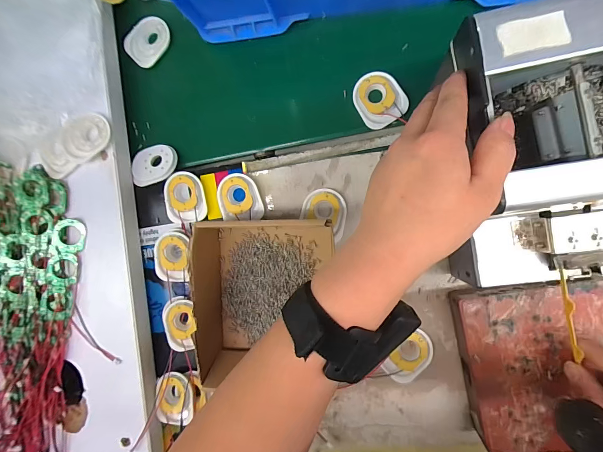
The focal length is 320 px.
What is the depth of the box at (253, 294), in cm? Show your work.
Edges: (215, 221), (215, 388)
Physical span ≈ 17.1 cm
Span in the image = 388 - 221 = 167 px
Depth = focal length · physical span / span in the image = 320 · 17.1 / 167 = 32.8 cm
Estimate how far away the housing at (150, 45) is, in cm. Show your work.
Edges: (130, 58), (166, 22)
Physical span ≈ 6.0 cm
Span in the image = √((166 - 130)² + (58 - 22)²) = 51 px
Depth = focal length · physical span / span in the image = 320 · 6.0 / 51 = 37.6 cm
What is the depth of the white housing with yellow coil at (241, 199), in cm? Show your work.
Edges: (217, 201), (263, 201)
Physical span ≈ 5.0 cm
Span in the image = 263 - 217 = 46 px
Depth = focal length · physical span / span in the image = 320 · 5.0 / 46 = 34.8 cm
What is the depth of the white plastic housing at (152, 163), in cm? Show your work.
Edges: (131, 165), (177, 165)
Physical span ≈ 5.4 cm
Span in the image = 177 - 131 = 46 px
Depth = focal length · physical span / span in the image = 320 · 5.4 / 46 = 37.6 cm
